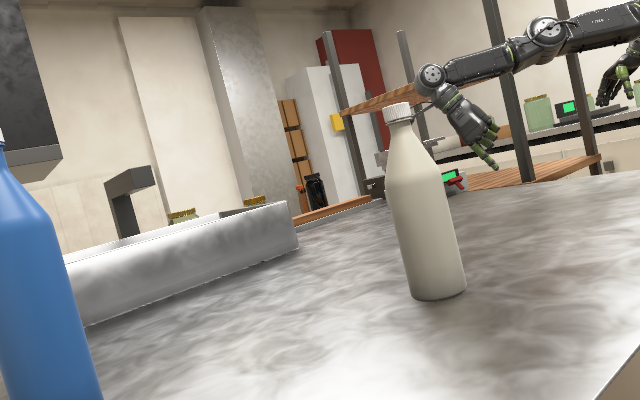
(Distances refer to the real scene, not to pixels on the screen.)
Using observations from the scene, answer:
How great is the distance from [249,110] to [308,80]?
2.510 ft

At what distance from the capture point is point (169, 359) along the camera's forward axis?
0.535m

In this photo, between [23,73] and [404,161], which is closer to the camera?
[404,161]

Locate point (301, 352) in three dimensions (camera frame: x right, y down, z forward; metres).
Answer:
(-0.018, 0.151, 0.457)

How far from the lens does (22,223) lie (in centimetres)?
39.5

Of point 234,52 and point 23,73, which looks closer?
point 23,73

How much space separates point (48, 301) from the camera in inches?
15.78

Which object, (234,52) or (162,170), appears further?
(234,52)

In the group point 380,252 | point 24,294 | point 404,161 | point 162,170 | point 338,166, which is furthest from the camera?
point 338,166

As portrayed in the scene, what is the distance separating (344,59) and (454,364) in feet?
17.670

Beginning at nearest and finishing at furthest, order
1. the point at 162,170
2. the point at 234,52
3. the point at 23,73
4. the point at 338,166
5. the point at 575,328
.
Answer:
the point at 575,328, the point at 23,73, the point at 162,170, the point at 234,52, the point at 338,166

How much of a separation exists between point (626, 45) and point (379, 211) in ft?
11.532

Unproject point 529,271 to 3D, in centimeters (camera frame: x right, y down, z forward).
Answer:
(24.0, 8.2, 52.8)

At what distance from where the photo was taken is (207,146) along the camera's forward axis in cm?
459.9

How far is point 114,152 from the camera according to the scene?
4.135m

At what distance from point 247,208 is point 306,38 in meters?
4.758

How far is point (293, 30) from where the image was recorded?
546.8cm

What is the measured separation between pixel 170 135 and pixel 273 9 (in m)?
2.042

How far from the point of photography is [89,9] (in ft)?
13.536

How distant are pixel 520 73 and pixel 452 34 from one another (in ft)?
2.902

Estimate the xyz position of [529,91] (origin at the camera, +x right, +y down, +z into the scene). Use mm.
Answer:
(2014, -1043, 4440)

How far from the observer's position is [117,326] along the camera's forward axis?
2.516ft

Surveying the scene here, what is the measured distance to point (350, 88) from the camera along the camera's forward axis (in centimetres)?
527.2
